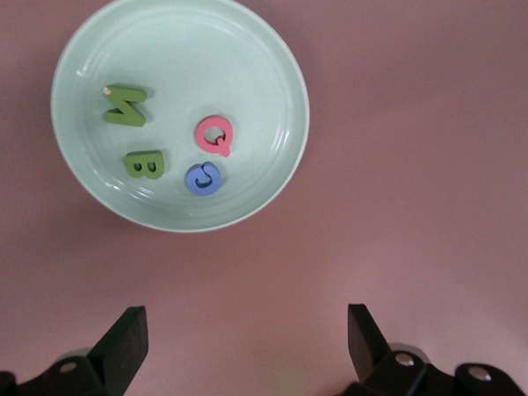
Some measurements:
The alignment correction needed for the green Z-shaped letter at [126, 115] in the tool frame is 10.4 centimeters left and 10.4 centimeters up.
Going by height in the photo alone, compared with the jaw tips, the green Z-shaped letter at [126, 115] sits higher.
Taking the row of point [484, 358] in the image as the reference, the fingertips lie above it.
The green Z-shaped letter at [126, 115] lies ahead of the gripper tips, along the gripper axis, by 12.3 centimeters.
